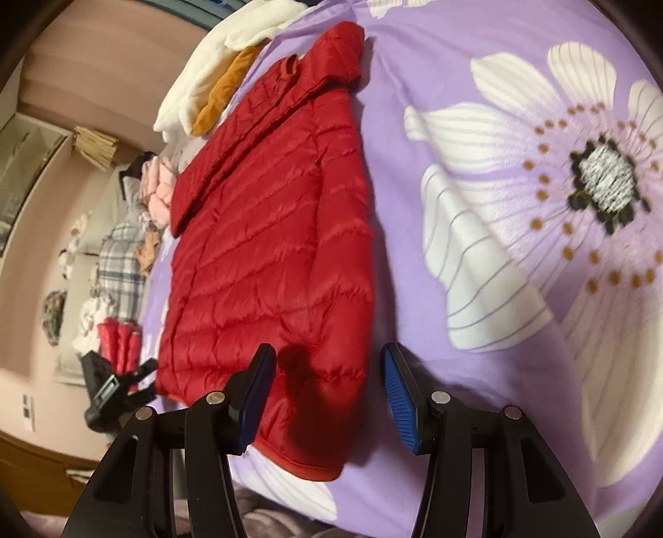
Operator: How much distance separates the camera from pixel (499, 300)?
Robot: Looks like 6.7 centimeters.
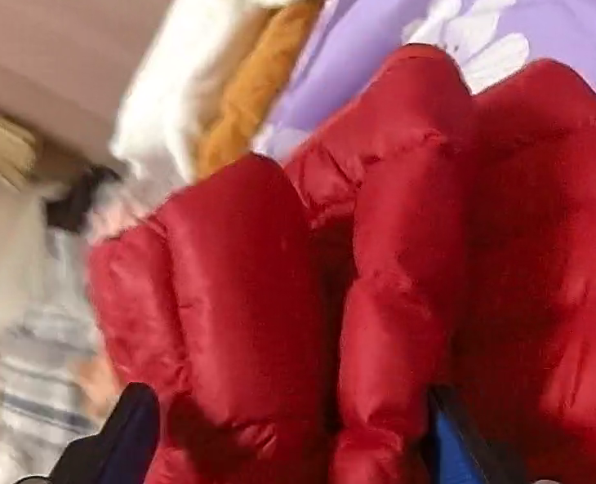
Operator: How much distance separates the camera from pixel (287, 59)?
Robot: Looks like 56.2 centimeters.
